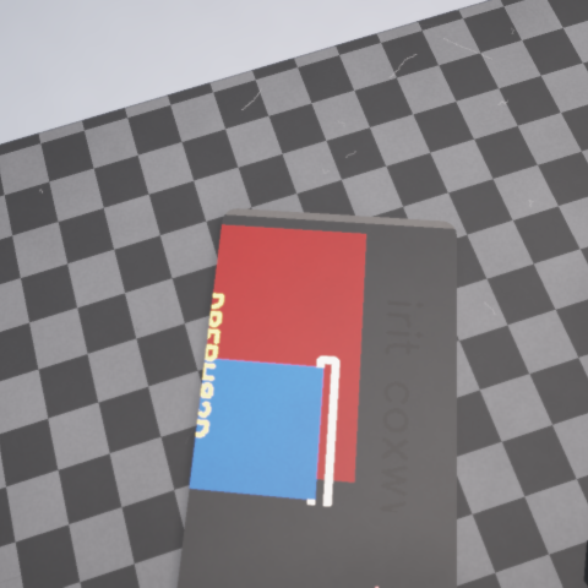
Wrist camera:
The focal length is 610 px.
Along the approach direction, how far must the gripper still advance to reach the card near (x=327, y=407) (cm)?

3.4 cm

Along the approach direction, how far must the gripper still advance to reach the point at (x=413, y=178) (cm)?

5.8 cm

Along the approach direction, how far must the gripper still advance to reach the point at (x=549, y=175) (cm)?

5.7 cm

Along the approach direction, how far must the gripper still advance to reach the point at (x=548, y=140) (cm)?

6.1 cm

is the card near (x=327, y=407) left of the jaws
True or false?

False

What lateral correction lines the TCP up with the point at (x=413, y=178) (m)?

Right by 0.032 m

